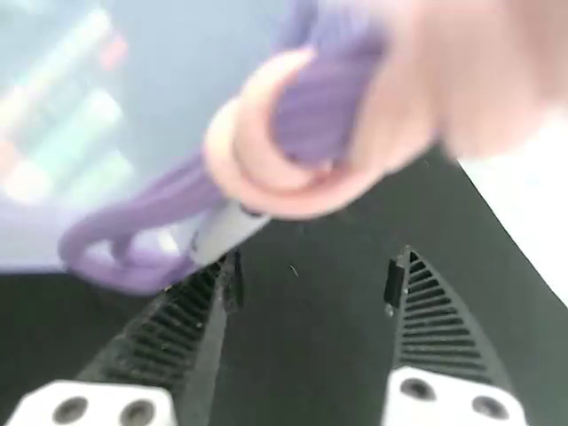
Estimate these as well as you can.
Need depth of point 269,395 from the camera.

27.3 centimeters

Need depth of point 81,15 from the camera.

27.6 centimeters

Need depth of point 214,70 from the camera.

32.4 centimeters

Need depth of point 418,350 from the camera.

8.6 centimeters

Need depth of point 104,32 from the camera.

28.2 centimeters

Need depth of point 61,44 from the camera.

26.4 centimeters

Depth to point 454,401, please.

7.0 centimeters

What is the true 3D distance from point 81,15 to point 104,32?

1.7 centimeters

